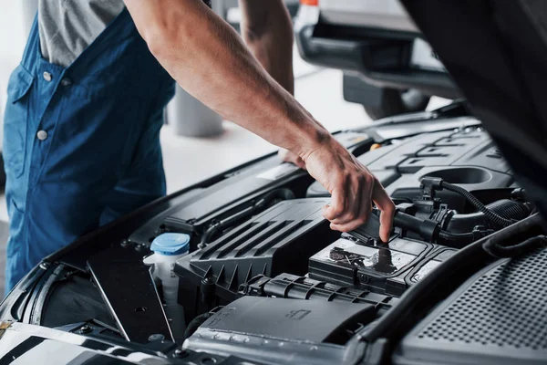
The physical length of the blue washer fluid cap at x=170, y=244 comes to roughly 8 centimeters.
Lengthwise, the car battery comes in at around 27 centimeters.
